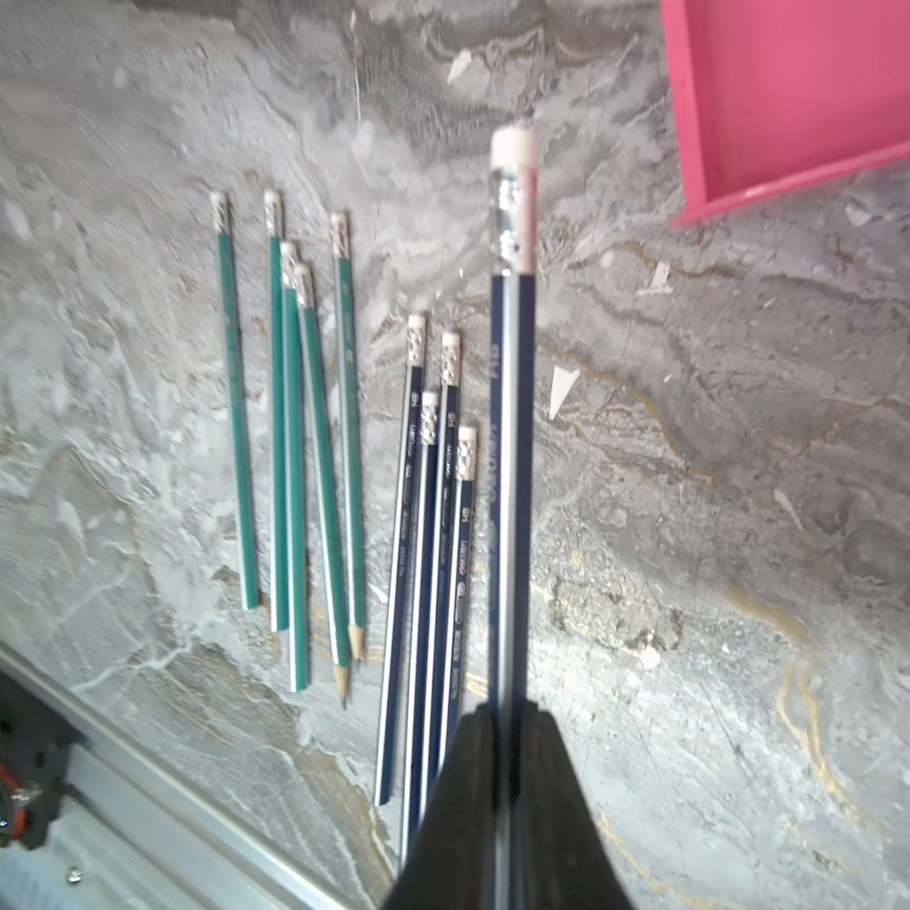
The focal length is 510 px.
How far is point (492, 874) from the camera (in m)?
0.066
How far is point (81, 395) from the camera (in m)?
0.284
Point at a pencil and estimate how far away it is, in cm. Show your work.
Pixel: (218, 197)
Opposite edges: (220, 192), (251, 608)
Size in pixels = sqrt((251 - 220)^2 + (608 - 192)^2) = 417 px
True size ≈ 18.5 cm
Distance = focal length * true size / size in pixels = 510 * 18.5 / 417 = 22.6 cm
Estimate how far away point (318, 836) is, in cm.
22.5
